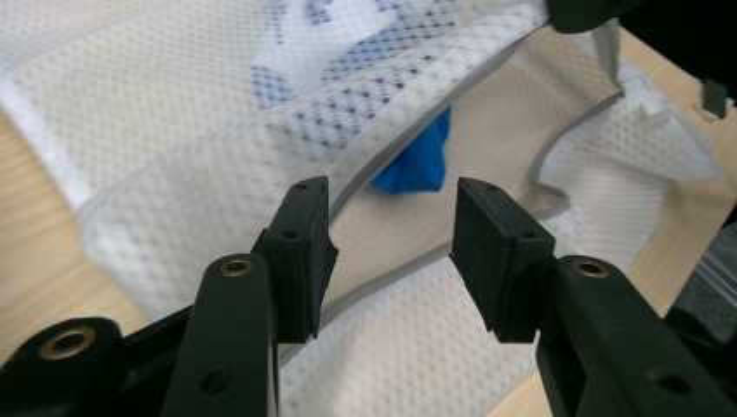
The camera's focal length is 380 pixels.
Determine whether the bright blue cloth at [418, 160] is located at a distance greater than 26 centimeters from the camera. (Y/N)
N
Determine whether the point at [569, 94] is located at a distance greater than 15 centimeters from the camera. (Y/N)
Y
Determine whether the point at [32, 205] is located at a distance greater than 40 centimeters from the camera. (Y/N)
N
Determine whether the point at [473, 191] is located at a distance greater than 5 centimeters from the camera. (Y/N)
Y
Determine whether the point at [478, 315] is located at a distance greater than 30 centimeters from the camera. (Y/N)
N
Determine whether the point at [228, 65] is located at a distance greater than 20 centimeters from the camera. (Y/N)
Y
